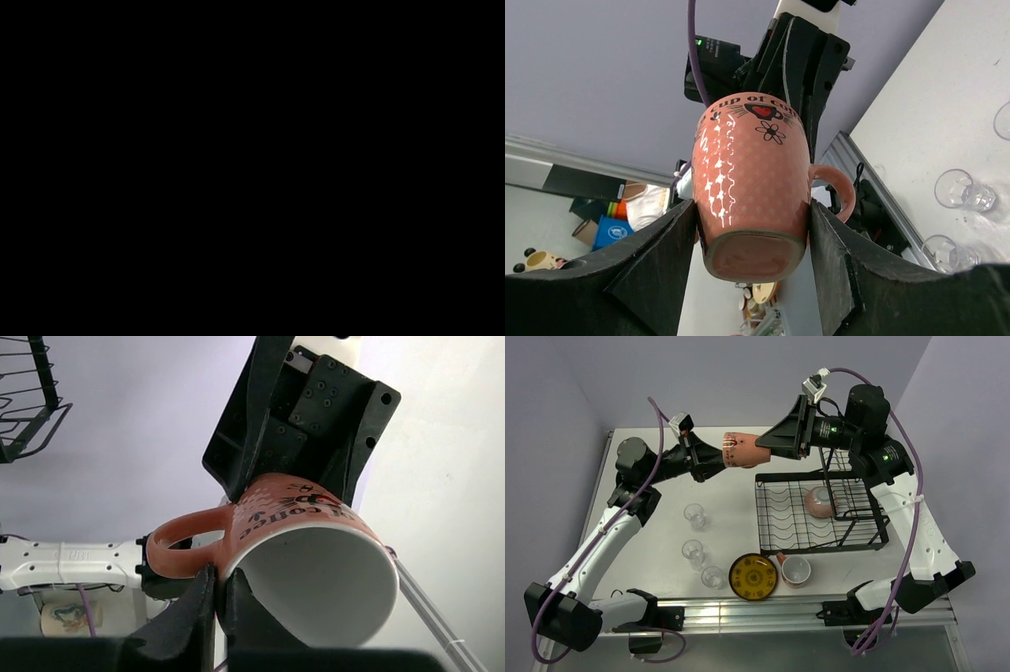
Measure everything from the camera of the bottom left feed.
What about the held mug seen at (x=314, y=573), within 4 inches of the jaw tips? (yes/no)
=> yes
